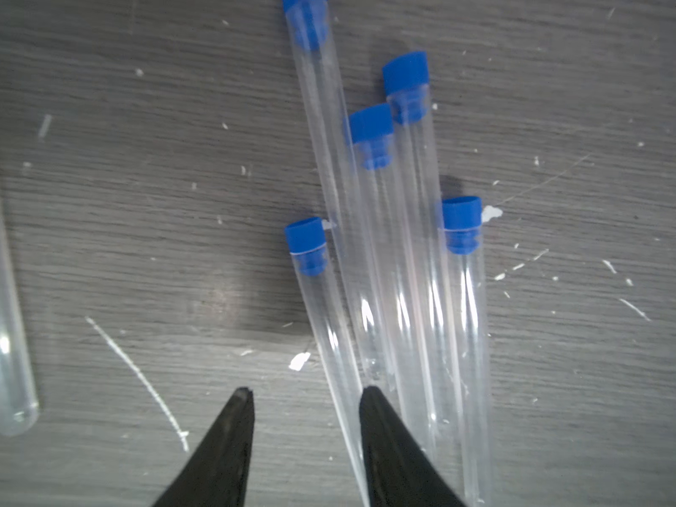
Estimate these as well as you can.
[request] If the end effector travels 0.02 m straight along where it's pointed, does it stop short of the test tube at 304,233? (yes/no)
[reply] Yes
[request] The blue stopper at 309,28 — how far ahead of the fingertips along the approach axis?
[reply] 58 mm
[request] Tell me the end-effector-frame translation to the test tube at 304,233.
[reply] 2 mm to the right, 42 mm up, 39 mm forward
